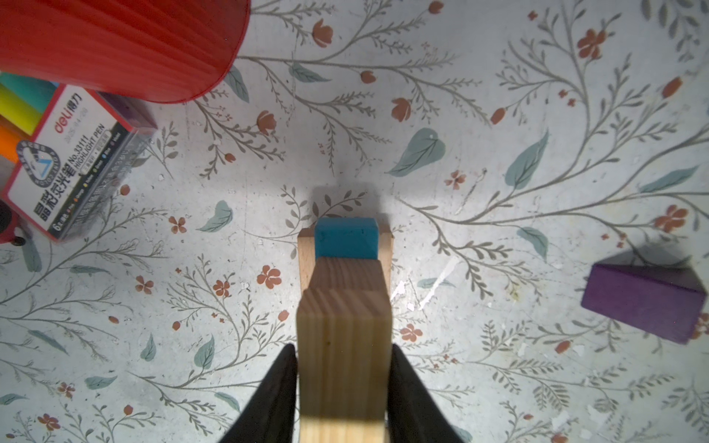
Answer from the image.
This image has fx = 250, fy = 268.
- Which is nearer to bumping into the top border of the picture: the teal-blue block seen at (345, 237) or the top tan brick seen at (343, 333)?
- The teal-blue block.
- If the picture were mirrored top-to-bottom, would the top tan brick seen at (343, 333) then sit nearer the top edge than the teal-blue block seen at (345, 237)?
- Yes.
